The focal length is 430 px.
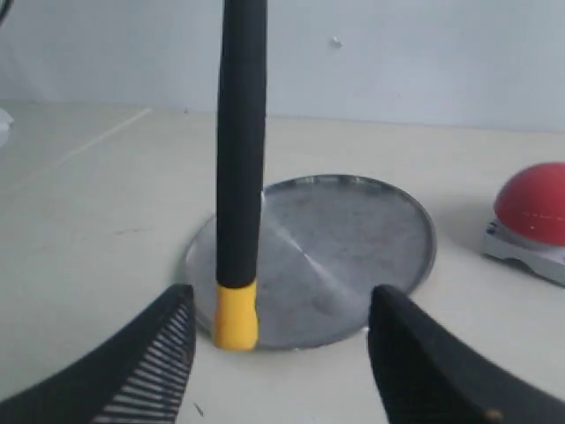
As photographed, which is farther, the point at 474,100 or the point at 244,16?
the point at 474,100

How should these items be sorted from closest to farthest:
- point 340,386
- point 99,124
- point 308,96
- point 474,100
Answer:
point 340,386 < point 474,100 < point 308,96 < point 99,124

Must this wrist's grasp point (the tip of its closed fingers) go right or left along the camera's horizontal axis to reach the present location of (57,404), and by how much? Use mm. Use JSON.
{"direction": "left", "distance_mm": 36}

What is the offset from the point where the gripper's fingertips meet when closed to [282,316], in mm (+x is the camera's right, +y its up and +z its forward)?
(0, -76, 273)

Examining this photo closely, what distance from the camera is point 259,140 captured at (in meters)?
0.184

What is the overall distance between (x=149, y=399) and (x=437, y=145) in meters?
0.544

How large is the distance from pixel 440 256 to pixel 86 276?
1.312 feet

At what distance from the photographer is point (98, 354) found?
0.081m

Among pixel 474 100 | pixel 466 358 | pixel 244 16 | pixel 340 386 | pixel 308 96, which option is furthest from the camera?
pixel 308 96

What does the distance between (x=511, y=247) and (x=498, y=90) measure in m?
0.261

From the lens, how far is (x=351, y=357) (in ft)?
1.126

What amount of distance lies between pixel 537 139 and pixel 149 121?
2.404ft

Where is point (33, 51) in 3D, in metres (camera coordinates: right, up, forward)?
(-0.635, 0.368, 1.127)

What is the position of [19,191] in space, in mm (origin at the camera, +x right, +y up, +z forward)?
(-472, 7, 795)

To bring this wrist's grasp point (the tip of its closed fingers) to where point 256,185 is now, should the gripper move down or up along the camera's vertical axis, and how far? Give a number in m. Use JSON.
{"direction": "up", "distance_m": 0.038}

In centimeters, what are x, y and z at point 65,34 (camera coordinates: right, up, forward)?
(-50.0, 37.3, 102.2)

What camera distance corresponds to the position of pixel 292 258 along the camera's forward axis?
17.96 inches

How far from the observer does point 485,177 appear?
19.55 inches

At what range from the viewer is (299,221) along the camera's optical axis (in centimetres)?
50.5

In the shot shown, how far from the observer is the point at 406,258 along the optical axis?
0.410m

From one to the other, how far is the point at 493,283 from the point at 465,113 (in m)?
0.295

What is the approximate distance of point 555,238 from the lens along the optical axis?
1.106 ft

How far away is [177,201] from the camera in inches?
24.54

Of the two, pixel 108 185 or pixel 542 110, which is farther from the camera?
pixel 108 185

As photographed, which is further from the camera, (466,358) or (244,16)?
(244,16)

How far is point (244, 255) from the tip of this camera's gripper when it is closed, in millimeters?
86

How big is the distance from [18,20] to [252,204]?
1.174 m
